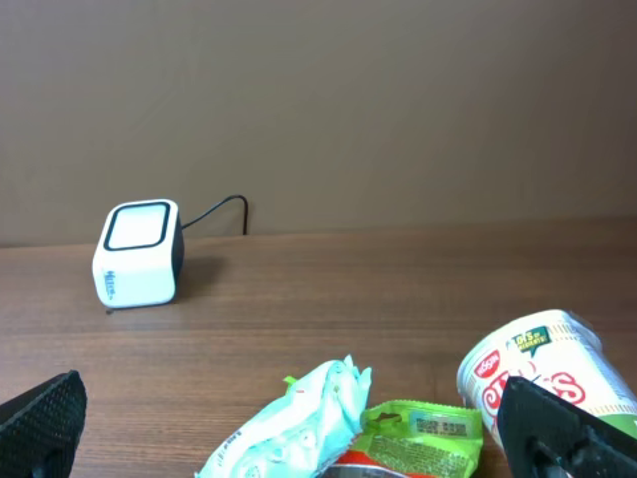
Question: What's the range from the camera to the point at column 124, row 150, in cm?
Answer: about 59.7 cm

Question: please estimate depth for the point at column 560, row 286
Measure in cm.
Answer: about 47.9 cm

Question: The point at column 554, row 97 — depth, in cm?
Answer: about 56.1 cm

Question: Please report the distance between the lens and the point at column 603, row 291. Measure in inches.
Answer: about 18.3 in

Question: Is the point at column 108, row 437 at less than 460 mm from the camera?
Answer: yes

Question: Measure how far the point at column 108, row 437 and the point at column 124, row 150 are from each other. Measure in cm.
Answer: about 41.0 cm

